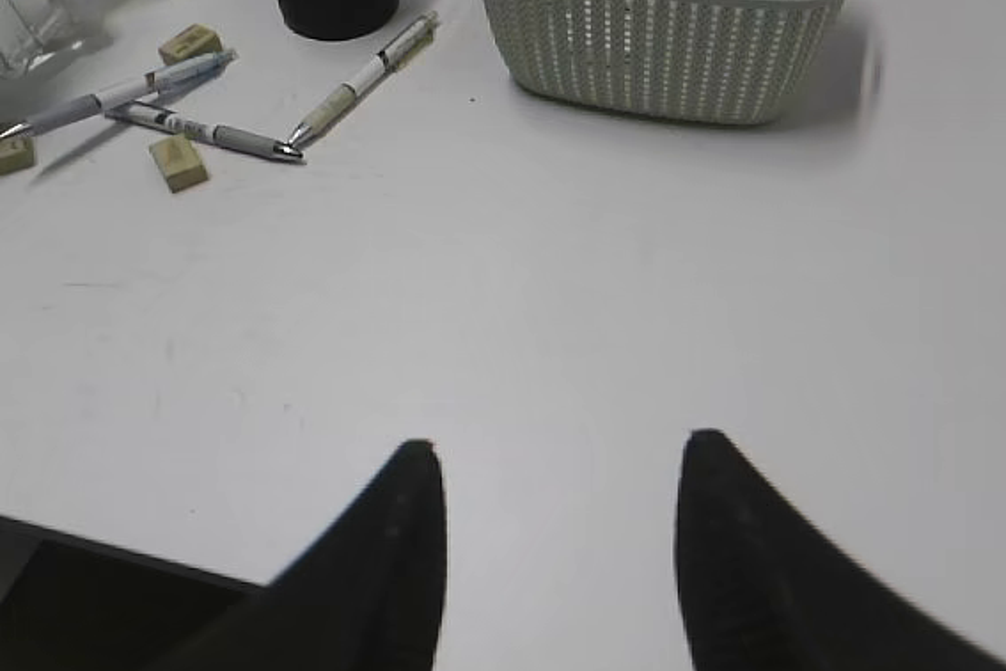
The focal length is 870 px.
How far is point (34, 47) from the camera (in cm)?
56.9
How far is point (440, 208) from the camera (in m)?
0.472
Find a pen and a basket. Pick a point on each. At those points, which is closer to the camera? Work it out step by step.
Pen: pixel (392, 57), depth ≈ 54.7 cm
Basket: pixel (696, 22), depth ≈ 44.4 cm
Compare the depths: 44.4 < 54.7
Closer to the camera: basket
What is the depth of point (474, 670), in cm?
32.3
